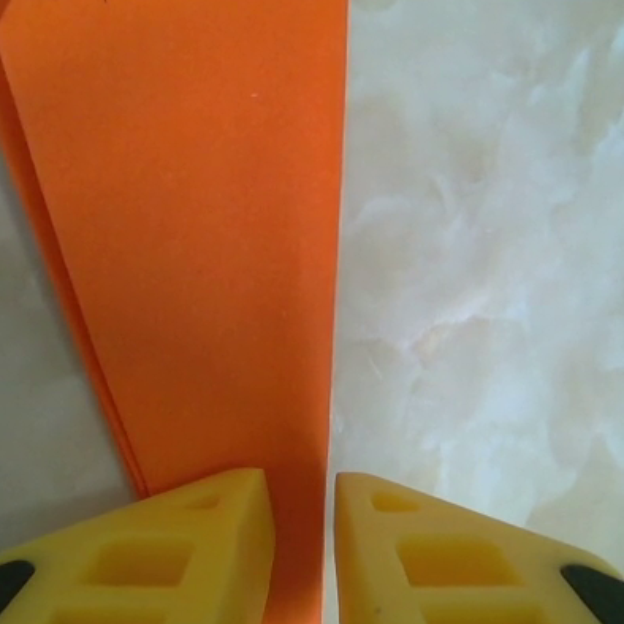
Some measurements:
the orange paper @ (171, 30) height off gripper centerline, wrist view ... 0.06 m up.
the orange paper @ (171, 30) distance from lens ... 0.08 m.
